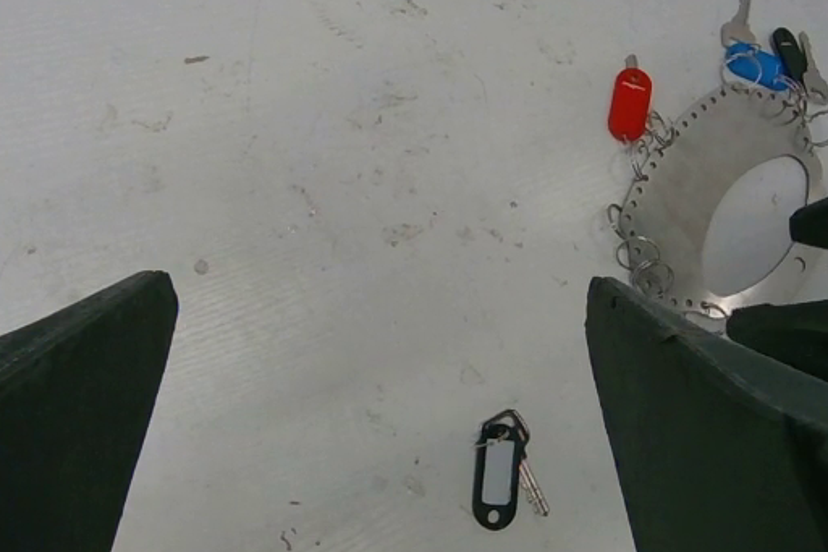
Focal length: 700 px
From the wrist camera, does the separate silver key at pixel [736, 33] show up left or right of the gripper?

right

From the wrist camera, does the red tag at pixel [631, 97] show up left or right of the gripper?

right

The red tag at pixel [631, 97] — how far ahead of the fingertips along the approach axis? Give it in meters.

0.234 m

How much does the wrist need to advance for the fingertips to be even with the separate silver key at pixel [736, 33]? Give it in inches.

11.7 in

